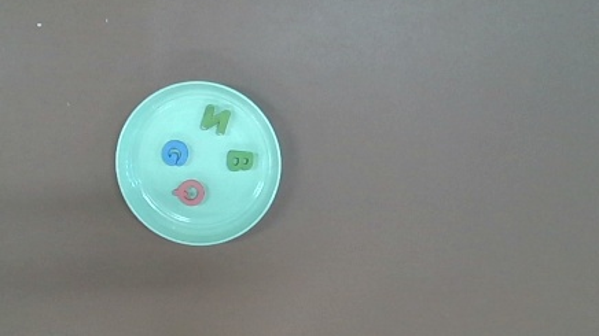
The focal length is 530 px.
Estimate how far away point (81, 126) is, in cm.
65.6
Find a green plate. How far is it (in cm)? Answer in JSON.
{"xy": [197, 147], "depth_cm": 65.4}
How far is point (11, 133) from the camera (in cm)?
66.0
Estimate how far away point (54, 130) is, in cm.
65.8
